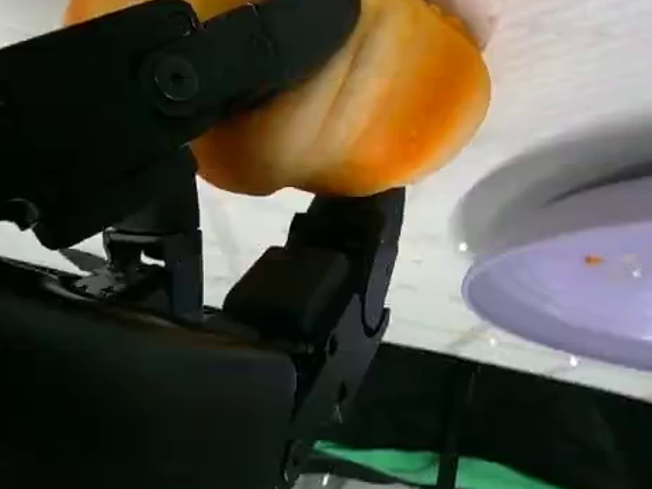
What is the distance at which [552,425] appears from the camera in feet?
2.518

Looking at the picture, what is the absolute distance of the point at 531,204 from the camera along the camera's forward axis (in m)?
0.198

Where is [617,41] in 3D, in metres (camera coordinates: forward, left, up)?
(0.120, -0.063, 0.044)

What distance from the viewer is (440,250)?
0.850 ft

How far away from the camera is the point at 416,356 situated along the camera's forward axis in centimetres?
80.5

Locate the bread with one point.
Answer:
[389, 89]

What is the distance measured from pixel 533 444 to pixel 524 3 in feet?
2.522

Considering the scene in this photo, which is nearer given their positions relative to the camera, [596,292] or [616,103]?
[616,103]

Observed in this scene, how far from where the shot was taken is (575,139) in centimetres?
15.6

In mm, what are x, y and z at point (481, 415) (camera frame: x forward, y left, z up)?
(778, -214, -236)

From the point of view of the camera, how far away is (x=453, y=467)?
77.8 centimetres

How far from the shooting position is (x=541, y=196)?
0.625ft

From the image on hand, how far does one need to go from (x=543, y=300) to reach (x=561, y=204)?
0.343 ft

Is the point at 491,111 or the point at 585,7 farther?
the point at 491,111

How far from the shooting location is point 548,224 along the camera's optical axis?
16.4cm

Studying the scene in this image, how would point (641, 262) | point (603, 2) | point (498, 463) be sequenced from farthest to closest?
point (498, 463)
point (641, 262)
point (603, 2)

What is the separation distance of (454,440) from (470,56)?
73.1cm

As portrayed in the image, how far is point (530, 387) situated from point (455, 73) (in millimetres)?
738
